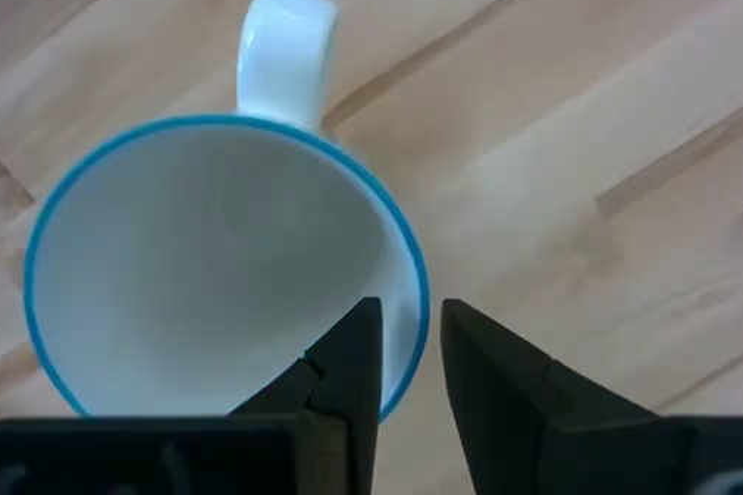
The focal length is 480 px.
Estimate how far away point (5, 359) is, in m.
0.219
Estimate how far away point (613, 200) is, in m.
0.210
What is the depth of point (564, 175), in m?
0.207
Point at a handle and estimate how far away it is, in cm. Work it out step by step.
Location: (285, 33)
Endpoints: (238, 50), (328, 61)
Apparent size = √((328 - 238)² + (61 - 50)²) = 91 px
True size ≈ 1.9 cm
Distance from the camera = focal length · true size / apparent size = 480 · 1.9 / 91 = 10.0 cm
